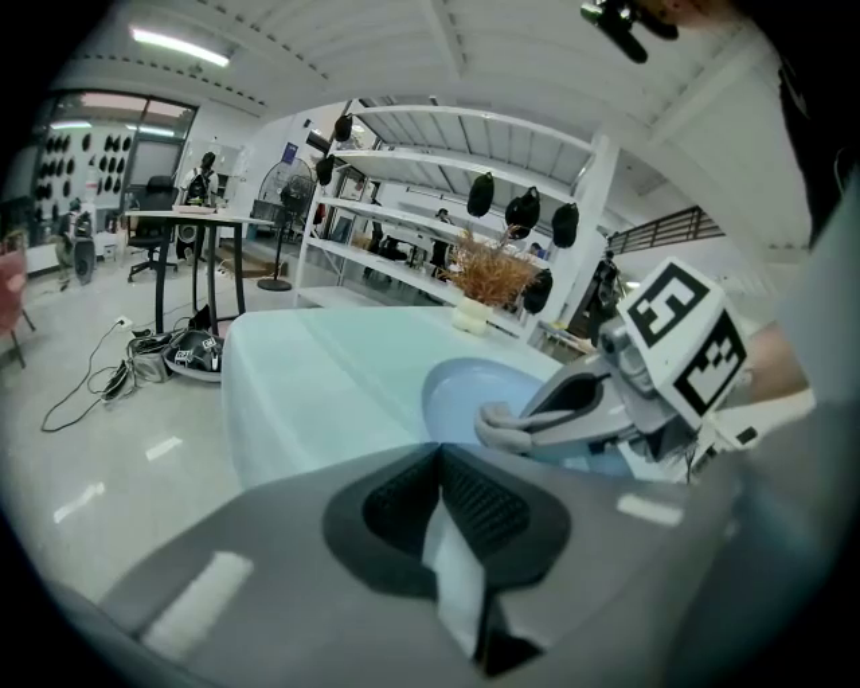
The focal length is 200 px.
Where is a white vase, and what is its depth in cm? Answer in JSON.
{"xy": [470, 316], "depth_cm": 48.5}
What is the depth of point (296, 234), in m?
3.93
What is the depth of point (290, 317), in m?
0.25
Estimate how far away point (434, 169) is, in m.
1.21
